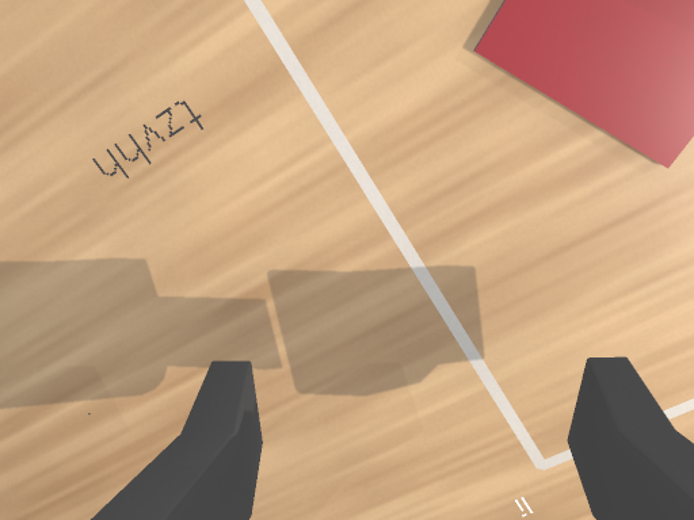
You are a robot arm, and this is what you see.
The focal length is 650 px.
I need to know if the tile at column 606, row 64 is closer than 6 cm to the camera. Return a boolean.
false
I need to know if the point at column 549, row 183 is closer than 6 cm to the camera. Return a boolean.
false
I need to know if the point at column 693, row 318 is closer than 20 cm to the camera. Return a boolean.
true
